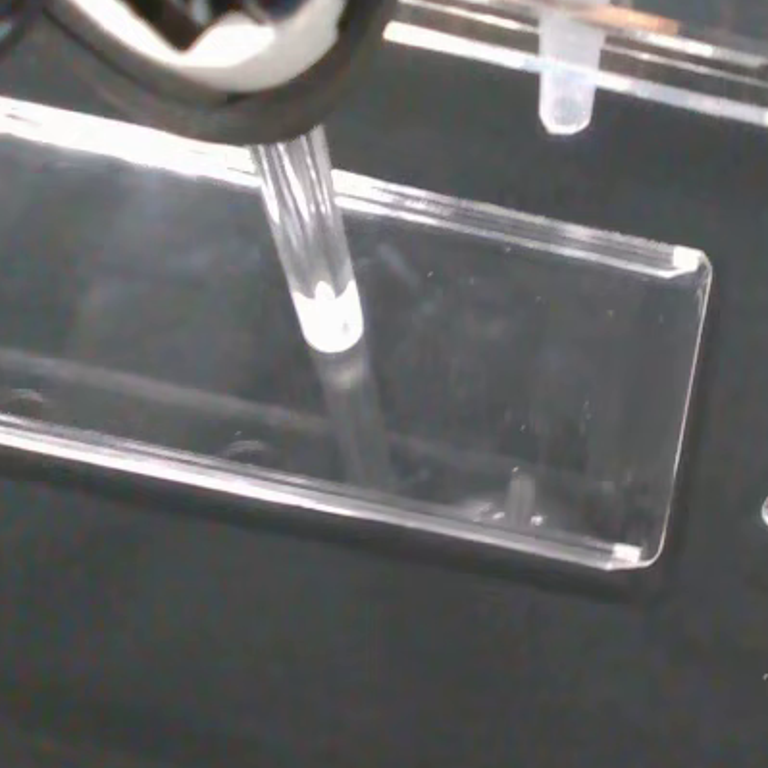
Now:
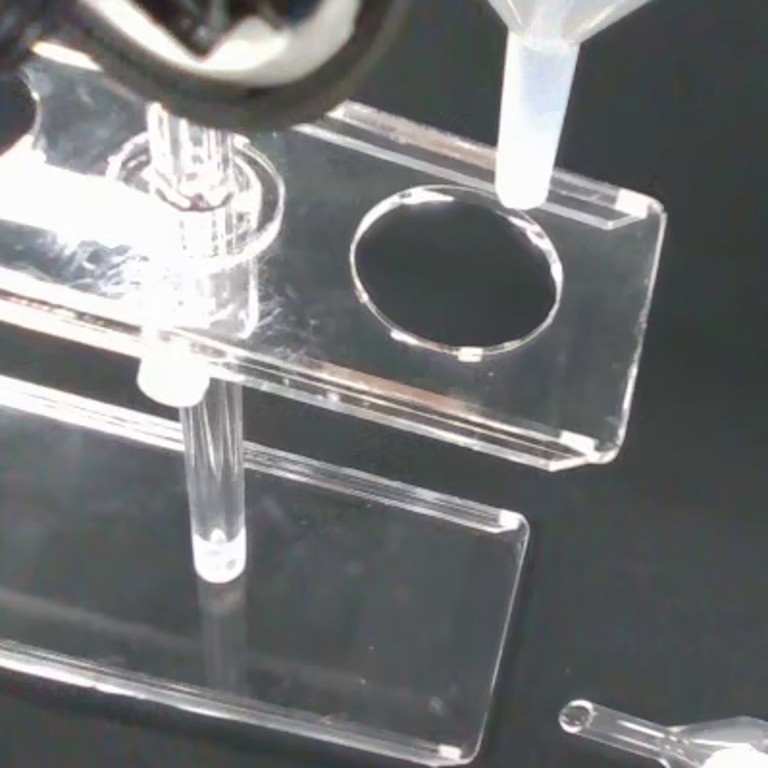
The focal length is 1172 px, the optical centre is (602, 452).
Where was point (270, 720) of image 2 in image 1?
[407, 517]
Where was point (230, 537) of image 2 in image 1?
[337, 293]
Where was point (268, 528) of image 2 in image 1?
[388, 283]
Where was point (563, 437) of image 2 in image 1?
out of view
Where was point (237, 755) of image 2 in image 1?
[371, 558]
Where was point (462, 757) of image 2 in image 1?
[643, 558]
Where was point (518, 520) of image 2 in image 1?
[698, 259]
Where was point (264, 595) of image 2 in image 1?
[390, 366]
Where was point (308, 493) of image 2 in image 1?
[433, 238]
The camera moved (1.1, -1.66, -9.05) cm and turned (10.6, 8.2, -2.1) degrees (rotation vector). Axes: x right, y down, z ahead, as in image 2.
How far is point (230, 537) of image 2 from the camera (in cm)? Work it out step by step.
Same point in image 1: (337, 293)
Lens distortion: small
Without the rotation = (337, 293) rotated by (-10.6, -8.2, 2.1) degrees = (159, 496)
Parallax in x = 159 - 230 = -71 px
Pixels from centre = 159 - 602 = -443 px
Depth = (focal length * move right - pixels from centre * move ahead) / parallax = (1172 * 1.1 - (-443) * (-9.05)) / (-71) = (1289.2 - 4009.15) / (-71) = -2719.95 / (-71) = 38.3 cm
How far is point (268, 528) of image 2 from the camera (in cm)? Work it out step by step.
Same point in image 1: (388, 283)
Lens distortion: small
Without the rotation = (388, 283) rotated by (-10.6, -8.2, 2.1) degrees = (214, 488)
Parallax in x = 214 - 268 = -54 px
Pixels from centre = 214 - 602 = -388 px
Depth = (focal length * move right - pixels from centre * move ahead) / parallax = (1172 * 1.1 - (-388) * (-9.05)) / (-54) = (1289.2 - 3511.4) / (-54) = -2222.2 / (-54) = 41.2 cm
